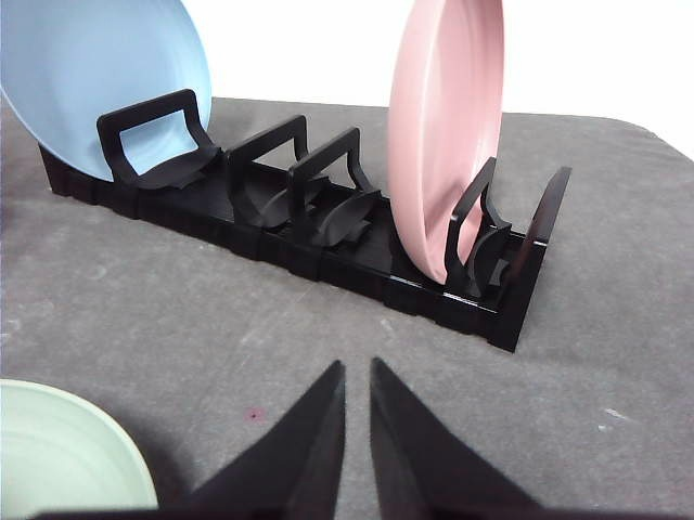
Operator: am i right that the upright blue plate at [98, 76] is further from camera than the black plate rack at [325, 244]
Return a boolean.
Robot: true
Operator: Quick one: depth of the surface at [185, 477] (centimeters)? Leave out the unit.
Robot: 21.9
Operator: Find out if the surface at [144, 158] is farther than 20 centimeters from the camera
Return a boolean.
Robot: true
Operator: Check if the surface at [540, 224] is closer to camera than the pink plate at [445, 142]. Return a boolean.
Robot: true
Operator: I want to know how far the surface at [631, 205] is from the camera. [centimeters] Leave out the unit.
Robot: 47.9
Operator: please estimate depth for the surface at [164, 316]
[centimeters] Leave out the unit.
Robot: 30.5
